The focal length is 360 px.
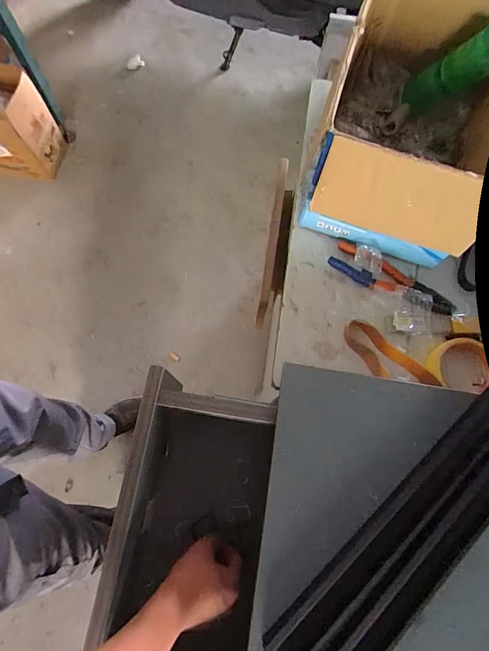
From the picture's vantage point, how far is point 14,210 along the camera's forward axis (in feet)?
4.380

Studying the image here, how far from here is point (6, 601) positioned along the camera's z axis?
496 mm

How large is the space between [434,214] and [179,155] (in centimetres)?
121.7

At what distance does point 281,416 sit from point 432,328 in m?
0.259

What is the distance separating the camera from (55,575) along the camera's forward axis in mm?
607

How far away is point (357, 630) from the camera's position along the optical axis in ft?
1.112

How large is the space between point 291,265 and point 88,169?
1.218 metres

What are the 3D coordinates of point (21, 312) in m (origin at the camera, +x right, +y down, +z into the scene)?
(-0.748, -0.042, 1.211)

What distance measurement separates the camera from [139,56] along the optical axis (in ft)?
4.943

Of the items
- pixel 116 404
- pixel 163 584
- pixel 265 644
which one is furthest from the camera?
pixel 116 404

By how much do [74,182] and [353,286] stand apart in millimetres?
1284

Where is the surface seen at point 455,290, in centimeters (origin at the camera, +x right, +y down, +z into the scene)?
(31.0, -5.2, 53.0)

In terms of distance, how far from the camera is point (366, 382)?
42.2 cm

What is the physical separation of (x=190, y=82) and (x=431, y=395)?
155.7 centimetres

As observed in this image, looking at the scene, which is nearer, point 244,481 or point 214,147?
point 244,481

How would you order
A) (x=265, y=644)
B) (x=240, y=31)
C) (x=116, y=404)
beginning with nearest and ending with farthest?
(x=265, y=644)
(x=116, y=404)
(x=240, y=31)

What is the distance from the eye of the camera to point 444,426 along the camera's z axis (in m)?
0.405

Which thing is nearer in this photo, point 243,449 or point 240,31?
point 243,449

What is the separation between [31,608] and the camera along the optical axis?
1059 mm

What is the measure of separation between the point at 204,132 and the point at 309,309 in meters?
1.194

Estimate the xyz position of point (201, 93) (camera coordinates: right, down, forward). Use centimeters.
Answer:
(-17.3, -93.5, 145.3)

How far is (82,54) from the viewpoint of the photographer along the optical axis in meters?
1.557

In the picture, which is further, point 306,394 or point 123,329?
point 123,329
